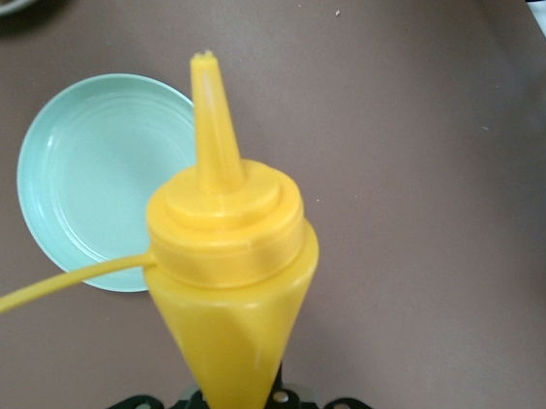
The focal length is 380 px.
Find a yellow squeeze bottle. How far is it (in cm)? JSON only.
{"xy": [234, 242], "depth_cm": 7.8}
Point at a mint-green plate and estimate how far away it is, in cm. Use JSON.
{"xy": [114, 135], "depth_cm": 35.8}
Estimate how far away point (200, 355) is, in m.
0.091
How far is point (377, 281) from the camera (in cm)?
37.1
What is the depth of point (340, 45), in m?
0.352
